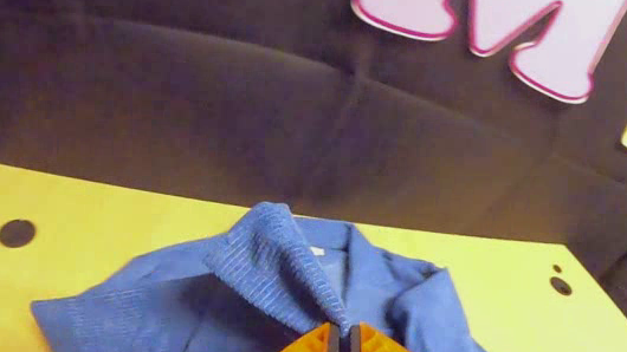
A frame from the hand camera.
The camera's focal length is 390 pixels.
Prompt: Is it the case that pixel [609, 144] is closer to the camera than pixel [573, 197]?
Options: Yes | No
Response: Yes

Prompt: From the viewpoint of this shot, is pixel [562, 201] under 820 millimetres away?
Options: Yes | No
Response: Yes

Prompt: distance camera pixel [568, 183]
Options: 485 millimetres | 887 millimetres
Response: 485 millimetres

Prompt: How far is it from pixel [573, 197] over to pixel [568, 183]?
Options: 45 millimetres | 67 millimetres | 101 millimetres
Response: 45 millimetres

